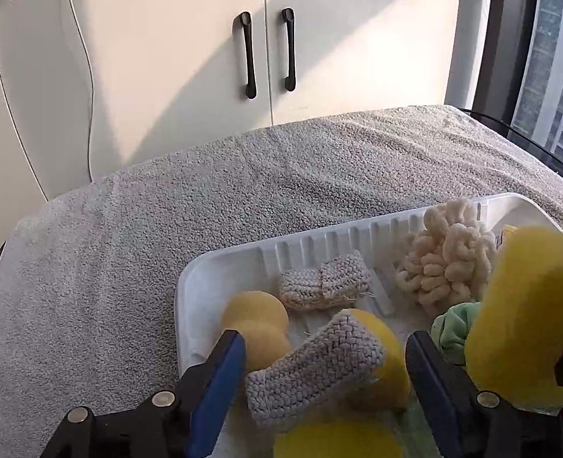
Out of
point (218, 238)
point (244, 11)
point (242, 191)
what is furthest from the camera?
point (244, 11)

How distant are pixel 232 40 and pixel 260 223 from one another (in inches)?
11.41

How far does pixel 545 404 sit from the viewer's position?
0.236 feet

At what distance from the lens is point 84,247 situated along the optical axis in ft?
0.806

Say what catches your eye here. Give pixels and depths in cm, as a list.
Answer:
- white tray (204, 288): 16.8 cm
- green cloth (452, 334): 11.6 cm
- grey knitted scrubber (316, 374): 10.1 cm
- grey towel (123, 247): 24.0 cm
- round tan sponge (255, 324): 13.6 cm
- cream looped puff (447, 257): 14.8 cm

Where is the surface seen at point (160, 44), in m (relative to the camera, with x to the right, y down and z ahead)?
(-0.165, -0.242, 0.340)

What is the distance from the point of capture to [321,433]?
0.341ft

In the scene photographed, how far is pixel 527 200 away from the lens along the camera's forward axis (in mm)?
199

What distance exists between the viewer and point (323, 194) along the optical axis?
0.868 ft

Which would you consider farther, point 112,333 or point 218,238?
point 218,238

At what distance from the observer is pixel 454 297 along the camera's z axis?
0.147 m

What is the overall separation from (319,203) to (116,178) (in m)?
0.243

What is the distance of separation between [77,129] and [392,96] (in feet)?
1.700

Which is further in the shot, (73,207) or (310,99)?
(310,99)

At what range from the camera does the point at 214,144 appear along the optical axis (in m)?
0.361

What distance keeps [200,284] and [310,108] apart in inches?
15.51

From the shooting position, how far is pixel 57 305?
198 mm

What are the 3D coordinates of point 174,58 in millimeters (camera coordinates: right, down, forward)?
(-149, -228, 359)
